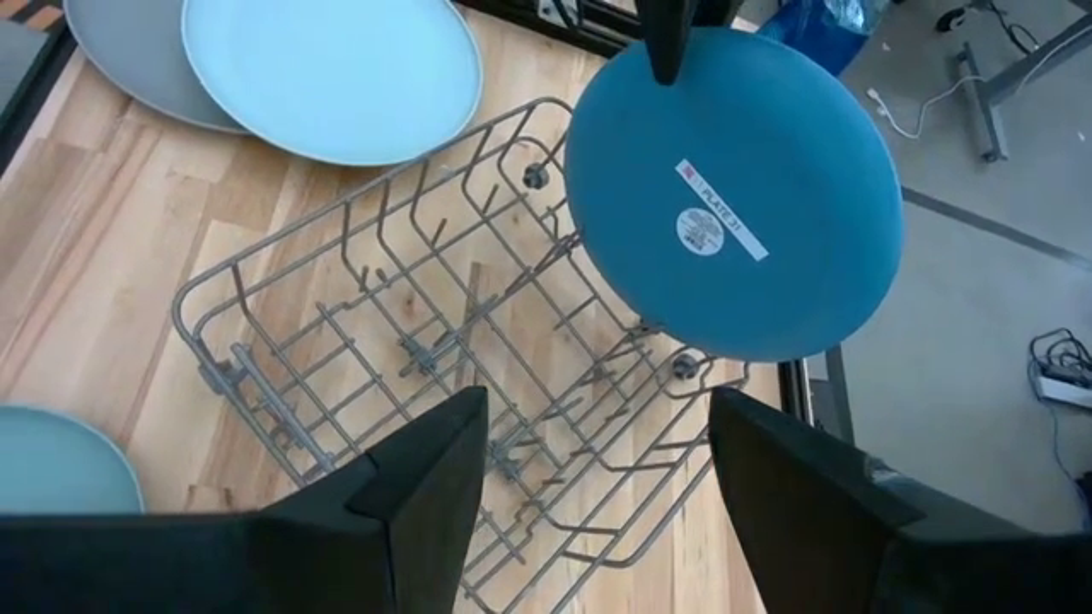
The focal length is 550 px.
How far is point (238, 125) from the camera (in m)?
0.481
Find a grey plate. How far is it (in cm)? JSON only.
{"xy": [127, 31], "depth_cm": 47.9}
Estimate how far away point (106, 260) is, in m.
0.414
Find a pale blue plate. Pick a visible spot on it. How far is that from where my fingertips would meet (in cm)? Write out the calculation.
Where the fingertips would meet: pixel (602, 403), depth ≈ 10.9 cm
Pale blue plate: pixel (343, 75), depth ≈ 52.8 cm
Ahead = object depth − fingertip depth = 52.8 − 10.9 = 41.9 cm
Right of the fingertips ≈ -20.9 cm
Down from the fingertips ≈ -24.5 cm
Distance = √(ahead² + right² + down²) = √(41.9² + (-20.9)² + (-24.5)²) = 52.8 cm
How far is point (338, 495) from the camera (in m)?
0.061
